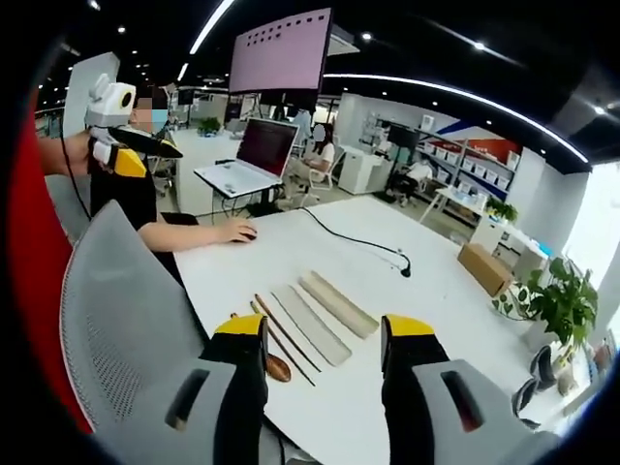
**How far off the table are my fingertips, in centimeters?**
28.0 centimetres

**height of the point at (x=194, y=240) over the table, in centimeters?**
3.2 centimetres

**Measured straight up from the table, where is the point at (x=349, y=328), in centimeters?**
0.0 centimetres

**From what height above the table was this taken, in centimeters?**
38.4 centimetres

